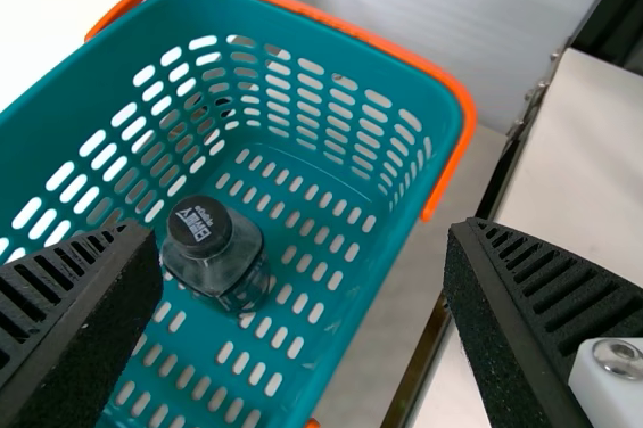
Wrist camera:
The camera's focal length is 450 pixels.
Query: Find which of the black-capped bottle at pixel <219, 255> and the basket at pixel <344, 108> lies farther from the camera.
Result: The basket sits farther back.
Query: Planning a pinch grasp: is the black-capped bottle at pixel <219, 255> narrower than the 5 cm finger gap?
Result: nope
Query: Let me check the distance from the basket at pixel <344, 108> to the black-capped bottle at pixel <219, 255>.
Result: 0.185 m
